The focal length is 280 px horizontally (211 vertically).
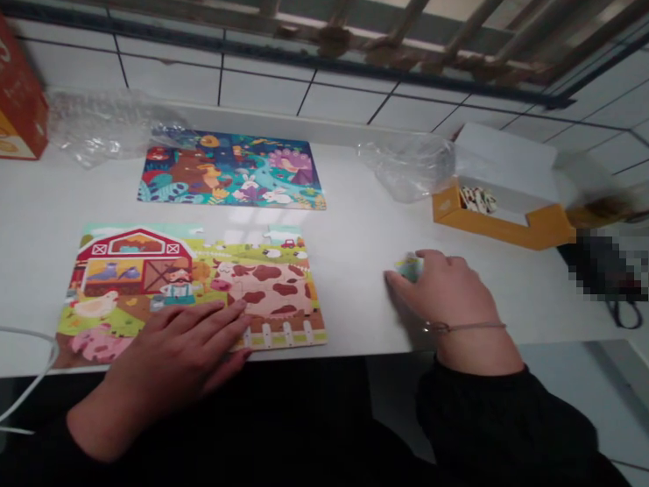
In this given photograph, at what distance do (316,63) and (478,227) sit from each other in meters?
0.460

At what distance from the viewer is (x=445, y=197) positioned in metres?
0.574

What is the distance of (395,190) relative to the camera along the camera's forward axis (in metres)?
0.592

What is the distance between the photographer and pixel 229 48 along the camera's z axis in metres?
0.381

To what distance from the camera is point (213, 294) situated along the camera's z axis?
1.107 feet

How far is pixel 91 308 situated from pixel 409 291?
0.388 metres

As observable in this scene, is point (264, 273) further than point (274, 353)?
Yes

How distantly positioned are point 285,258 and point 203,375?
0.216 metres

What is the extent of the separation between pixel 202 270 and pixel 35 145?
0.352m

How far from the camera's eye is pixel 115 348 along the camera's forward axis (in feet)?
0.864

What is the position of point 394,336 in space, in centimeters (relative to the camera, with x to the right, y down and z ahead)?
(8.8, 16.6, 41.1)

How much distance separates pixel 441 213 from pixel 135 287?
20.58 inches

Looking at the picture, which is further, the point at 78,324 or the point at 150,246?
the point at 150,246

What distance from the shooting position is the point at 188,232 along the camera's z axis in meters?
0.373

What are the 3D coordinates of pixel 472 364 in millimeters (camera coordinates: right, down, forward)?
(138, 157, 317)

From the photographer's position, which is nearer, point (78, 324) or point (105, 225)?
point (78, 324)

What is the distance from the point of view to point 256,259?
0.390 metres

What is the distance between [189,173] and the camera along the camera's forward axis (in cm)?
42.8

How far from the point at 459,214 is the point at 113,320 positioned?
1.863ft

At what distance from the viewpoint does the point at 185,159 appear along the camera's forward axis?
1.444ft

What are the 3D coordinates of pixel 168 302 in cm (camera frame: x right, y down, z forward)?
(-19.0, 9.6, 31.1)
